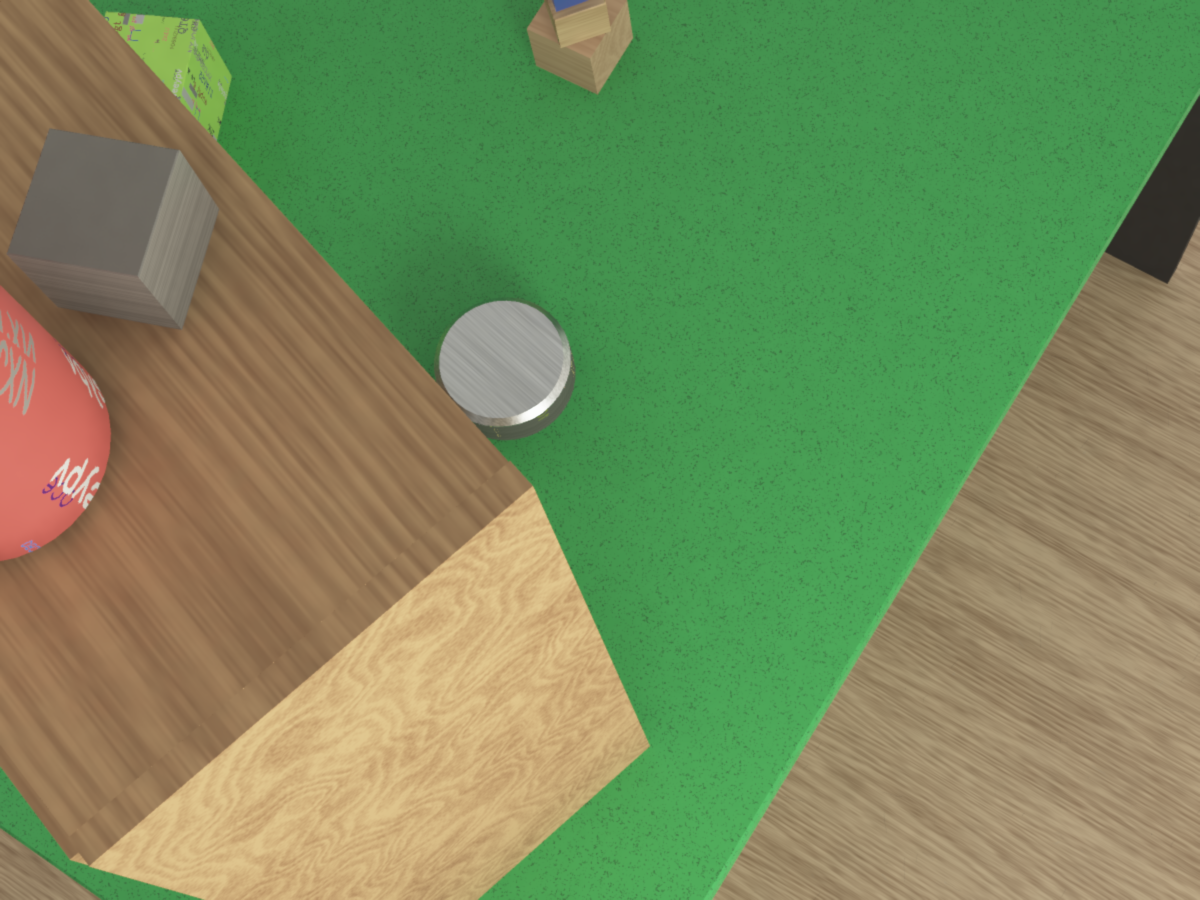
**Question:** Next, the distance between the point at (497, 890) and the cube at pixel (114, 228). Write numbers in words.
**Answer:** five hundred ninety-five millimetres

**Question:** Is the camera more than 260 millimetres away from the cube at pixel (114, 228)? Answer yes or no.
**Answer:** yes

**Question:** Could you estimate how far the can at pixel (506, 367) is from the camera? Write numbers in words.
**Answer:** one thousand one hundred sixty-two millimetres

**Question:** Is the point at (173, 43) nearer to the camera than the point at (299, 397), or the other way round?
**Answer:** the point at (299, 397)

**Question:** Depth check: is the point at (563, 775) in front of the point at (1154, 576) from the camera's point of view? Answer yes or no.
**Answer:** yes

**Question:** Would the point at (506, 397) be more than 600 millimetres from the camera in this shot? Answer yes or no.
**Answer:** yes

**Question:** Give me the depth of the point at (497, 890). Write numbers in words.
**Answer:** one thousand one hundred millimetres

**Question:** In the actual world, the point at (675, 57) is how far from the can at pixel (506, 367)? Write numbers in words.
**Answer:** two hundred fifty-three millimetres

